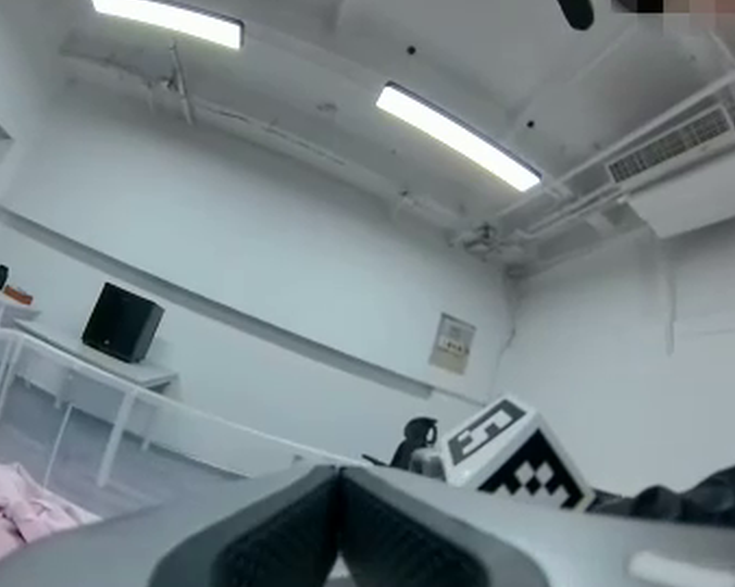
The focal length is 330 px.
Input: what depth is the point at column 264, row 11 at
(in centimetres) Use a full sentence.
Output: In this image, the depth of the point at column 264, row 11 is roughly 183.2 cm.
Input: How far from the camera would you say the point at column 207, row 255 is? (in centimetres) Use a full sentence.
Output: The distance from the camera to the point at column 207, row 255 is 269.6 cm.
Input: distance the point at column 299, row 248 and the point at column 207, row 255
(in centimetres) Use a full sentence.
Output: The segment joining the point at column 299, row 248 and the point at column 207, row 255 has a length of 83.3 cm.
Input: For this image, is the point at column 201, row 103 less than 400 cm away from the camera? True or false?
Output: true
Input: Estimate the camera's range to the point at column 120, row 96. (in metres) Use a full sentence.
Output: Measured from the camera, the point at column 120, row 96 is 2.617 m away.
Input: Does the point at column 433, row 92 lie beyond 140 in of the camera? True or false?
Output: false
